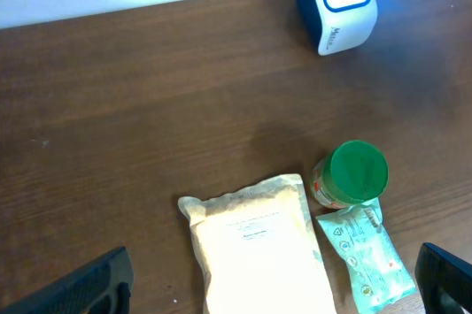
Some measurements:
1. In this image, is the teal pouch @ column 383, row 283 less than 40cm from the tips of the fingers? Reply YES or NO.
YES
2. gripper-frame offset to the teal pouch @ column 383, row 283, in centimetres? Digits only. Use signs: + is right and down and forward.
12.1, 19.4, 15.7
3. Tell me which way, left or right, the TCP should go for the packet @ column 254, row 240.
left
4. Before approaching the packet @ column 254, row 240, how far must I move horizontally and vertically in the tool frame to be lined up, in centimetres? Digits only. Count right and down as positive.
-2.4, 15.2
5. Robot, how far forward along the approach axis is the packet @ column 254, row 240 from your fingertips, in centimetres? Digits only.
18.1
